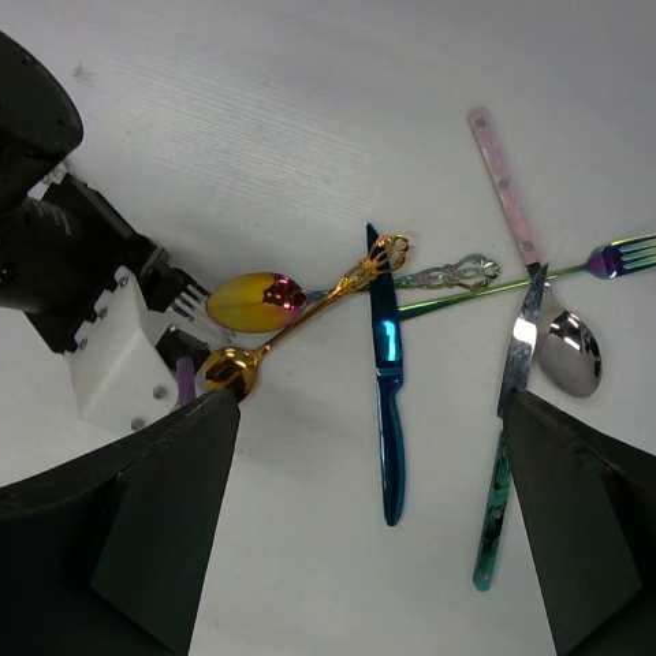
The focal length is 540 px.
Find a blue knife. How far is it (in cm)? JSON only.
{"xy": [381, 293], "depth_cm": 38.2}
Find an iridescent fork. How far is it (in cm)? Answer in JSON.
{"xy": [619, 258], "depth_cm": 37.1}
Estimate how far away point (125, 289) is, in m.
0.270
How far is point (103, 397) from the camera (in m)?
0.254
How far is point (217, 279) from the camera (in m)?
0.394
